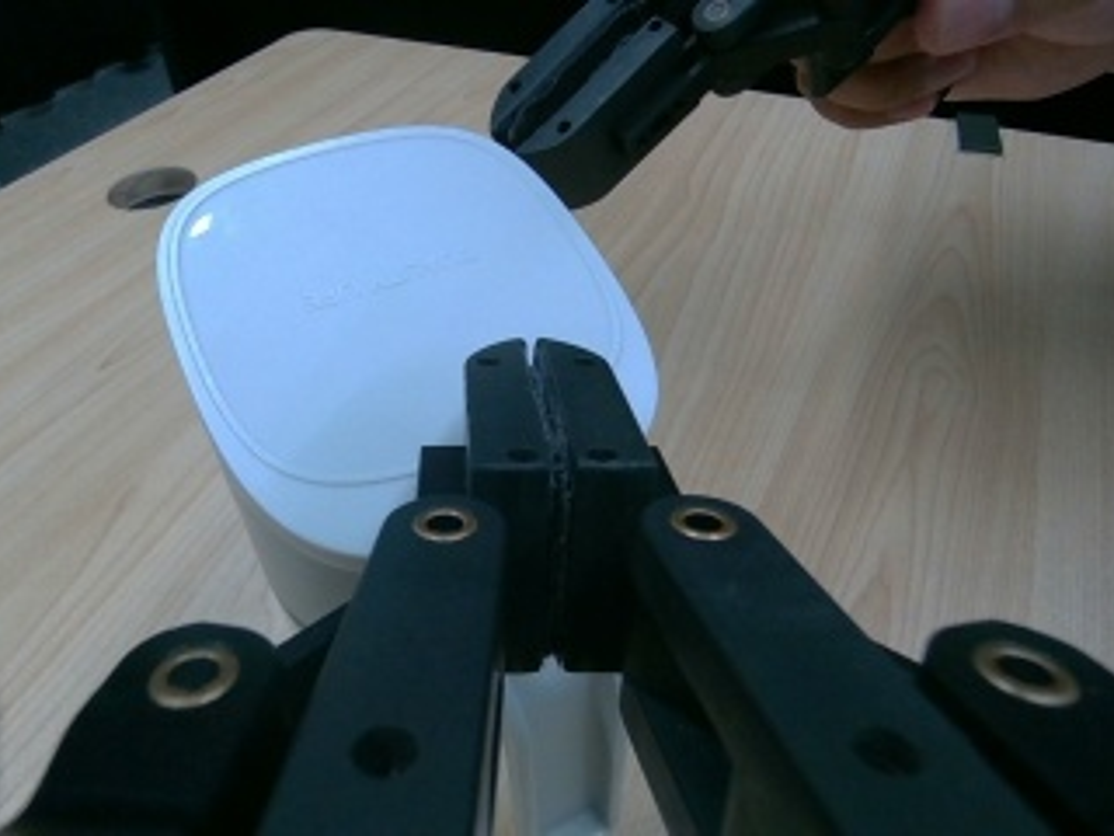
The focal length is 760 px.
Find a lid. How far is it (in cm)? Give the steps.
Position in the image: (381, 252)
Endpoints: (198, 406), (578, 232)
Size in pixels = sqrt((578 - 198)**2 + (406 - 232)**2) = 418 px
Physical size ~ 7.6 cm
Depth = focal length * physical size / size in pixels = 760 * 7.6 / 418 = 13.8 cm
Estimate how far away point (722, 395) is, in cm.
28.7
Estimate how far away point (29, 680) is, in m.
0.217
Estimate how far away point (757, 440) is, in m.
0.270
